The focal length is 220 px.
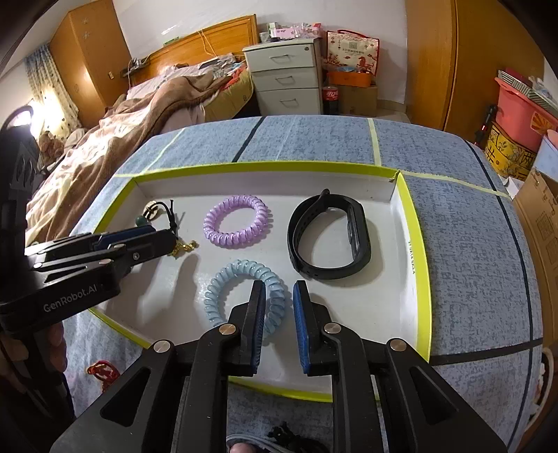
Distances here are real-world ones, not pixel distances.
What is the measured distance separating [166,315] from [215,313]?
0.04 metres

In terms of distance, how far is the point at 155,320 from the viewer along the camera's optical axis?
5.20 inches

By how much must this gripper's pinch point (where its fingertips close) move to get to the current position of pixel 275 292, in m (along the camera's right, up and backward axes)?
(-0.002, 0.002, 0.003)

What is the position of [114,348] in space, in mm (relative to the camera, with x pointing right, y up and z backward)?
(-136, -96, -121)

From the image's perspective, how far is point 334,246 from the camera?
14.6 centimetres

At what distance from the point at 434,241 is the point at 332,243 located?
0.08 metres

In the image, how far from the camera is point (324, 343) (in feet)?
0.24

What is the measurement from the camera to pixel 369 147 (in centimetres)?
20.6

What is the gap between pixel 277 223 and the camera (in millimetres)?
165

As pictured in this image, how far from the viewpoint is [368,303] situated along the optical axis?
0.389 feet

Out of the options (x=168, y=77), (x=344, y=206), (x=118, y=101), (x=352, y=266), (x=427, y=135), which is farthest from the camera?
(x=118, y=101)

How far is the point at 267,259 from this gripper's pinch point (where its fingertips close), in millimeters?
28

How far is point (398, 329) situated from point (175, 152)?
13.21 inches

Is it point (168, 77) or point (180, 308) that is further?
point (168, 77)

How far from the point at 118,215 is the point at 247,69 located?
1287 millimetres

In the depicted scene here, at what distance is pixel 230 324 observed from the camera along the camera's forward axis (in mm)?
79

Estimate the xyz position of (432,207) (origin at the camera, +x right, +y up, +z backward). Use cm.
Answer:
(13.5, 2.3, -15.0)

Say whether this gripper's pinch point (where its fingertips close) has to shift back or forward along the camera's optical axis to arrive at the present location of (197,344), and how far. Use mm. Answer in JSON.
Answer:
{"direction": "back", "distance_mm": 57}

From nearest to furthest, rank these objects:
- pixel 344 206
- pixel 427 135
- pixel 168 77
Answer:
1. pixel 344 206
2. pixel 427 135
3. pixel 168 77

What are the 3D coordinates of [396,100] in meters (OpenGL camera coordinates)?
(0.895, 1.015, -1.207)

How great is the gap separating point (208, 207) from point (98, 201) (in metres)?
0.24

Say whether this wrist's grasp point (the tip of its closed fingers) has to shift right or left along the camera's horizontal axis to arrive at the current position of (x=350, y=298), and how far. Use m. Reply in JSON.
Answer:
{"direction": "right", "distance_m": 0.044}

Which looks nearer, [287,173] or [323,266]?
[323,266]

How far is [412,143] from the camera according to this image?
0.667ft

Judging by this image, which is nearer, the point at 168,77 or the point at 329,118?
the point at 329,118

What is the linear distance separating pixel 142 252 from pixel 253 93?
1.30 metres

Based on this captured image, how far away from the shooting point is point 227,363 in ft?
0.21
